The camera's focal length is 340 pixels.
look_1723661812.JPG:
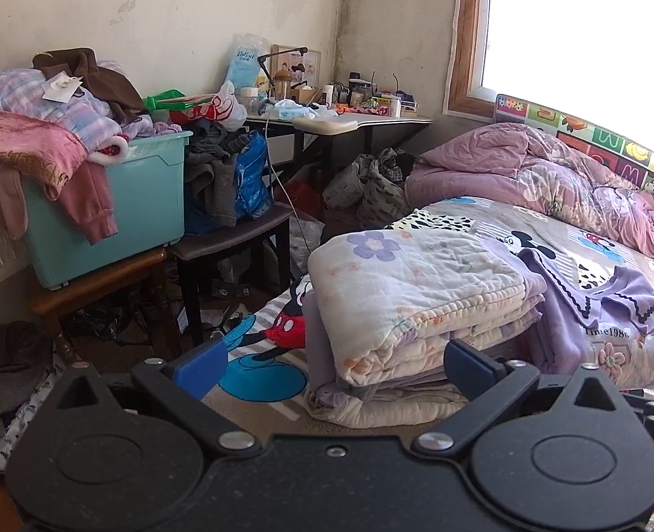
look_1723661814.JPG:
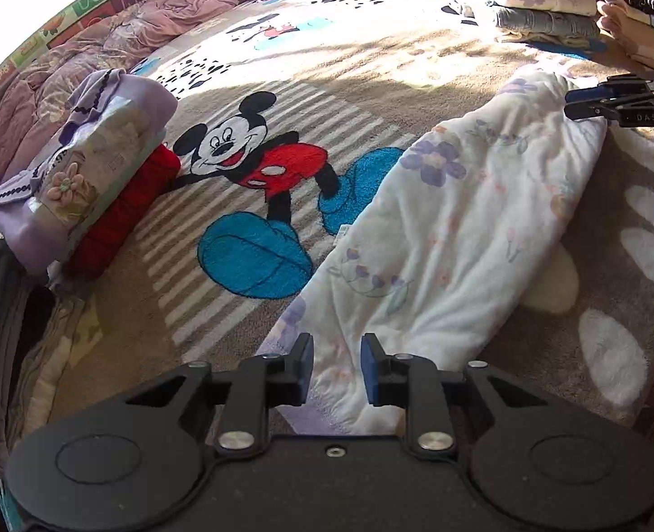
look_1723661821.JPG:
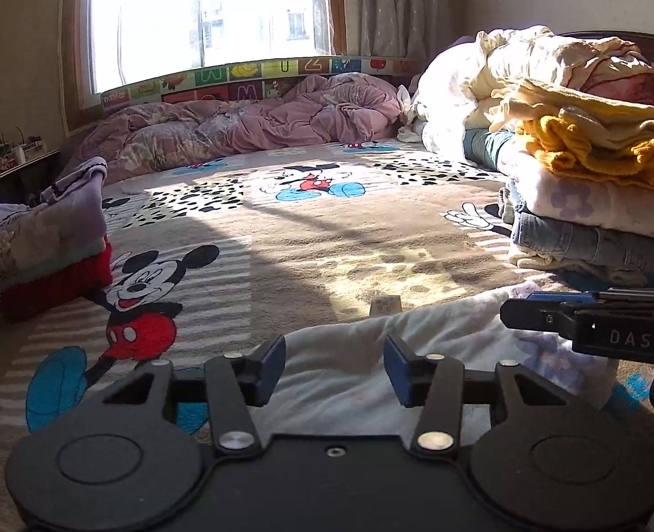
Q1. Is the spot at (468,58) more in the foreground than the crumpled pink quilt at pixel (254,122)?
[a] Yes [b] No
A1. a

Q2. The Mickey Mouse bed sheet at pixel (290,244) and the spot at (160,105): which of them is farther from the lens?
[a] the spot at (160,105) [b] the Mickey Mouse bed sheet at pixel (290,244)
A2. a

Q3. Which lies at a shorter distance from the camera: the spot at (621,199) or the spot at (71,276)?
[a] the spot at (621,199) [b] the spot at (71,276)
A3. a

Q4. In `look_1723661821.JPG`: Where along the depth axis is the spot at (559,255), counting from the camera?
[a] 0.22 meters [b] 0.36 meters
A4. b

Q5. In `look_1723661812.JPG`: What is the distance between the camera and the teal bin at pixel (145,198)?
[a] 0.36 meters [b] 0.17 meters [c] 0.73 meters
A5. c

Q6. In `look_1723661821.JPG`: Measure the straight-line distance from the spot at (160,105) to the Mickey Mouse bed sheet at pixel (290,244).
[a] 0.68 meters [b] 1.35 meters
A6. b

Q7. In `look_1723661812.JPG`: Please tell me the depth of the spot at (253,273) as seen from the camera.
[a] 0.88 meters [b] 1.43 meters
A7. b

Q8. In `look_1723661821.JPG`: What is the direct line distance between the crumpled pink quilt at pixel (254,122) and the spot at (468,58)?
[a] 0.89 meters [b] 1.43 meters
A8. a

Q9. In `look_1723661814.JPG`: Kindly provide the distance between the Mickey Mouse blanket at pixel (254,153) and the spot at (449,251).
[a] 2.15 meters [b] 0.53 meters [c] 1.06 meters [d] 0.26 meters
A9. d

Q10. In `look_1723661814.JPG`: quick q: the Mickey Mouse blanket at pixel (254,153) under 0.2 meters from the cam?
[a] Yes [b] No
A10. b

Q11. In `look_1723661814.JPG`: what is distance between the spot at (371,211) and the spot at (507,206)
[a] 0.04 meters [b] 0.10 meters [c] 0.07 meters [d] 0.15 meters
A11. b

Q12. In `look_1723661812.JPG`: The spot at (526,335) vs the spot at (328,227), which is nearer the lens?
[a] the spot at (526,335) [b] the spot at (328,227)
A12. a

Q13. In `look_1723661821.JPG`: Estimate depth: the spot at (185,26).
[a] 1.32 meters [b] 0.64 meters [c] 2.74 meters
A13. a

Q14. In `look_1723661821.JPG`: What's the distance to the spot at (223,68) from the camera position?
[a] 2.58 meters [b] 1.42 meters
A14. b

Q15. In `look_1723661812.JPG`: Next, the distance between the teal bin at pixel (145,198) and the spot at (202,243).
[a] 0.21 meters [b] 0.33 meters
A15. a

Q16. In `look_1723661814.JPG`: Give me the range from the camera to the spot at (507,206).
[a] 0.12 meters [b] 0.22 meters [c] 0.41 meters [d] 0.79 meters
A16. b

